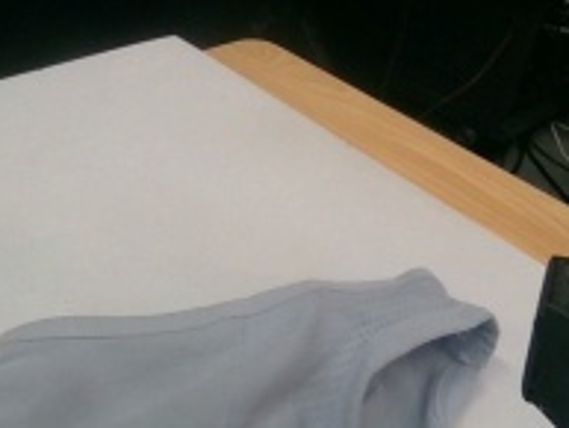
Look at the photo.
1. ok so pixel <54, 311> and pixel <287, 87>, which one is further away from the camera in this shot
pixel <287, 87>
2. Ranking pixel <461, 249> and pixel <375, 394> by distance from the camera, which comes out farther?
pixel <461, 249>
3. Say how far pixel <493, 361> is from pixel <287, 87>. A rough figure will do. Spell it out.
three hundred two millimetres
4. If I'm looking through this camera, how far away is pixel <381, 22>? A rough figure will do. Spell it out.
one thousand four hundred eighty-four millimetres
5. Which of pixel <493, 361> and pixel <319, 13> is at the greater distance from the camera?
pixel <319, 13>
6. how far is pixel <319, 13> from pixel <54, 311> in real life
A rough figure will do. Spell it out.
one thousand three hundred seventy-nine millimetres
